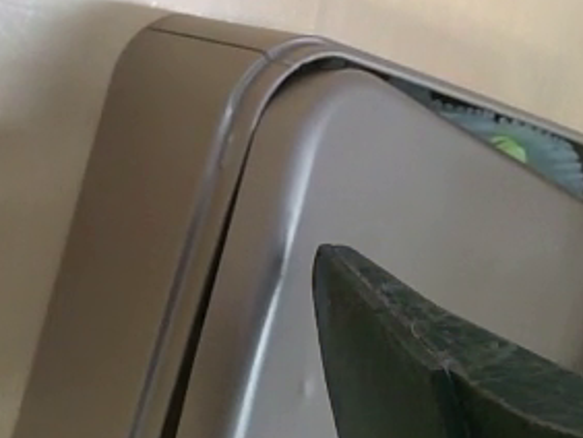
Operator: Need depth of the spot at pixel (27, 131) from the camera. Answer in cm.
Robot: Maybe 19.7 cm.
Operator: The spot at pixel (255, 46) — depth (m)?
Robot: I'd estimate 0.180 m.
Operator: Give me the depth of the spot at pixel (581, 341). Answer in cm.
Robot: It's about 28.1 cm away.
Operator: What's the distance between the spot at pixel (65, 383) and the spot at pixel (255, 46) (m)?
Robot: About 0.099 m apart.
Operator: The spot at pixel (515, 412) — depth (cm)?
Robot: The camera is 7.6 cm from the spot at pixel (515, 412).
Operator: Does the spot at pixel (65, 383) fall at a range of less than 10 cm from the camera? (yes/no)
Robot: No
